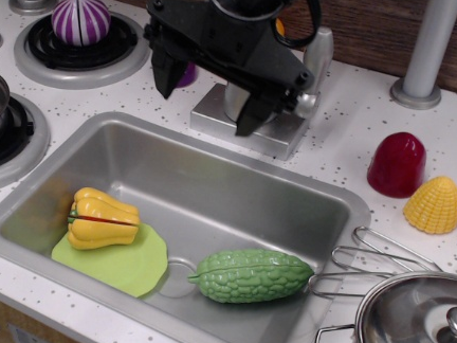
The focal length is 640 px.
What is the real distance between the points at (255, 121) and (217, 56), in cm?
5.2
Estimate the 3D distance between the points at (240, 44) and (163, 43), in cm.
5.3
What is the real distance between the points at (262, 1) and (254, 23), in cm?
1.1
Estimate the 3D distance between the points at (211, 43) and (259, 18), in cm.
4.4
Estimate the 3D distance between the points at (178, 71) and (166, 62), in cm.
2.9
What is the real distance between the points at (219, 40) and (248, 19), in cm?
3.5
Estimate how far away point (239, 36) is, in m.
0.333
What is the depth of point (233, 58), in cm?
35.1
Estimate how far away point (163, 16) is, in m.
0.360
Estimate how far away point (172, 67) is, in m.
0.382
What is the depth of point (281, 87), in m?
0.365
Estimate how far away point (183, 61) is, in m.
0.409
